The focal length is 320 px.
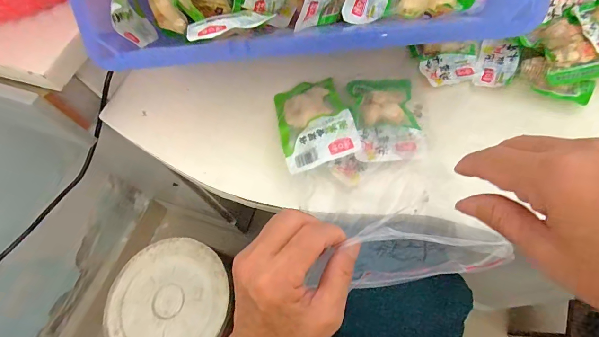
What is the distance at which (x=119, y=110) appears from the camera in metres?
0.450

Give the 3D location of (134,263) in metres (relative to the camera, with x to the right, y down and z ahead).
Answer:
(-0.368, 0.214, 0.744)

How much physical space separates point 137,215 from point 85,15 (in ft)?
2.647

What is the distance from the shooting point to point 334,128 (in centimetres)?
34.3

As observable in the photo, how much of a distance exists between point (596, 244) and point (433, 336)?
0.902 feet

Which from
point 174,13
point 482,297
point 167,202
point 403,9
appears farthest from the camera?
point 167,202

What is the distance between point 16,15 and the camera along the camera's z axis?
0.397m

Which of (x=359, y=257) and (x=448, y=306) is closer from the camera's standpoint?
(x=359, y=257)

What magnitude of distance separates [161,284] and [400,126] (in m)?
0.631

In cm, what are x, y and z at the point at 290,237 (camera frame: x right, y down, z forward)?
(-0.6, 4.9, 23.1)

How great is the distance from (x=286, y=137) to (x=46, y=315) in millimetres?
875

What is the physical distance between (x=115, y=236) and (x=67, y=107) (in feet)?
2.110

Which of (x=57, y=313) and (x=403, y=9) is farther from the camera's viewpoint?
(x=57, y=313)

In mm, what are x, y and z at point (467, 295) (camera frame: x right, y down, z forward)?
(202, 153, 381)

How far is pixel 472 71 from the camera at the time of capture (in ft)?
1.316

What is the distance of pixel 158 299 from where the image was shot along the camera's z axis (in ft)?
2.349

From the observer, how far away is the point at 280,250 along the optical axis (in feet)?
0.738

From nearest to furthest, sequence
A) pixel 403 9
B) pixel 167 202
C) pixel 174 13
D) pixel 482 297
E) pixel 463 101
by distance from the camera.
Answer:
pixel 403 9, pixel 174 13, pixel 463 101, pixel 482 297, pixel 167 202

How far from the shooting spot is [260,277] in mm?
212

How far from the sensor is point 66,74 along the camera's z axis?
38.0 cm

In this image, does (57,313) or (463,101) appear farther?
(57,313)

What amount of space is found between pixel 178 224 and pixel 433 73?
0.993 m

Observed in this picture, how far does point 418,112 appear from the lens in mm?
395
